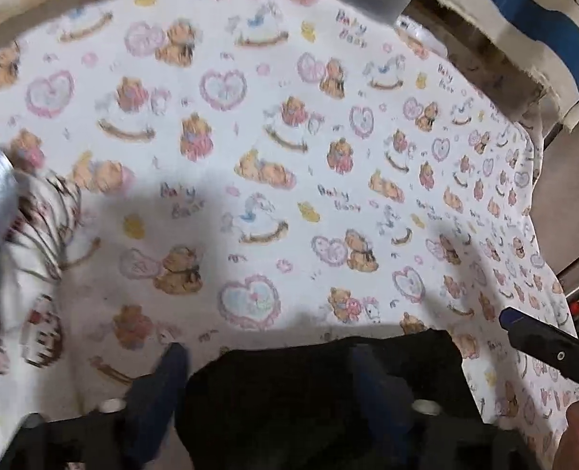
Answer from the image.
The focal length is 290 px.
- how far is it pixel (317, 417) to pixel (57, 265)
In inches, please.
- Around 6.2 in.
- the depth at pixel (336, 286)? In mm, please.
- It's roughly 184 mm from the lens.
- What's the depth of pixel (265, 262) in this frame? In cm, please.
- It's about 17.3 cm away.
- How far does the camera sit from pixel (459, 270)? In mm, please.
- I'd estimate 263 mm.
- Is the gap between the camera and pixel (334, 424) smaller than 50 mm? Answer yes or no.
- No.
